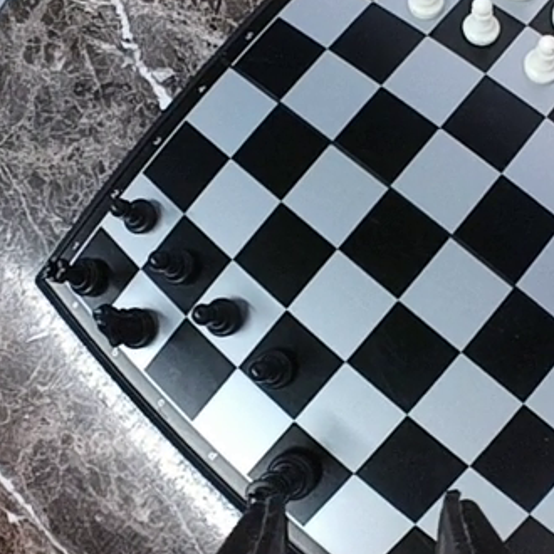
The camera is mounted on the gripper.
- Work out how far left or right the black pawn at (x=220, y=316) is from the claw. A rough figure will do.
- Left 6 centimeters
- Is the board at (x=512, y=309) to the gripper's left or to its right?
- Right
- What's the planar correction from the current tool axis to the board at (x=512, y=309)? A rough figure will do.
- Right 6 centimeters, then down 3 centimeters
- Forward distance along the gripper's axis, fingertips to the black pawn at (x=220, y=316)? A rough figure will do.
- 12 centimeters
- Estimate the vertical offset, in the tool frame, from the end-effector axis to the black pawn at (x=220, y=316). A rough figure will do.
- Down 4 centimeters
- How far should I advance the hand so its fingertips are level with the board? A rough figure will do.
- 12 centimeters
